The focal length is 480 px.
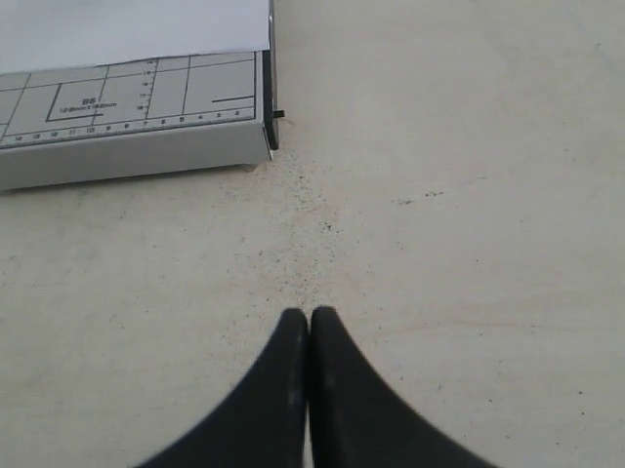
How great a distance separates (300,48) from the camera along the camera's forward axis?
34.4 centimetres

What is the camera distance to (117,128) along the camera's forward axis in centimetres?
25.9

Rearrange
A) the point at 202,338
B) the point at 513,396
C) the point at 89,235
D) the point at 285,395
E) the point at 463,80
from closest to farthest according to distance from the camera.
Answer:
the point at 285,395 < the point at 513,396 < the point at 202,338 < the point at 89,235 < the point at 463,80

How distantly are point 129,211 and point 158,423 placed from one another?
0.121 meters

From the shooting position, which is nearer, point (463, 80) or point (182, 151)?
point (182, 151)

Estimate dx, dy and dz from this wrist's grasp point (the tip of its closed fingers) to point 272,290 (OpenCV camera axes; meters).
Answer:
(-0.018, 0.005, 0.114)

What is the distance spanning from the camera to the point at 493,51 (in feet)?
1.044

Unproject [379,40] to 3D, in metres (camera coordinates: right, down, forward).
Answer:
(0.048, -0.122, 0.339)

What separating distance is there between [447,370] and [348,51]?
0.226 metres

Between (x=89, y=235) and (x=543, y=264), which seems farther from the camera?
(x=89, y=235)

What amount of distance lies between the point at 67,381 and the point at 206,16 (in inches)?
8.96

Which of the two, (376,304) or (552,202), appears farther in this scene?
(552,202)

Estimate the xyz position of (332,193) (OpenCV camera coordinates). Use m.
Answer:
(0.012, -0.012, 0.265)

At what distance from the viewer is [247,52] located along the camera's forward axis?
0.286m

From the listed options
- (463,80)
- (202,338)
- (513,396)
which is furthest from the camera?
(463,80)

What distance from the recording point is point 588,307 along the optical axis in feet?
0.698

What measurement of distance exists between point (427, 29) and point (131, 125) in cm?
21.1

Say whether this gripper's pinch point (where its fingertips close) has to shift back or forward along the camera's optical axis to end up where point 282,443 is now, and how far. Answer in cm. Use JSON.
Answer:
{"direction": "back", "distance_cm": 5.6}

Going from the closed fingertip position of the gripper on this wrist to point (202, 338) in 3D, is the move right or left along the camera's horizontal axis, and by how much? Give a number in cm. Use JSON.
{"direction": "left", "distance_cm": 5.0}

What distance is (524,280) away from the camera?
0.223 metres

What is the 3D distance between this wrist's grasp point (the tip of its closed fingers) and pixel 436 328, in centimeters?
11.1

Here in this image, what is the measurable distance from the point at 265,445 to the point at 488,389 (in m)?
0.160

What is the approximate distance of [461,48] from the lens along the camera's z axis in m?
0.324

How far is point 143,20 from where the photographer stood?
1.037 feet

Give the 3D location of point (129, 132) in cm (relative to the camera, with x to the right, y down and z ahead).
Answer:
(-9.6, -4.4, 25.7)

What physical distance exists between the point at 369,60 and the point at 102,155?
0.594 feet

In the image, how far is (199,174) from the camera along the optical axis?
0.285 metres
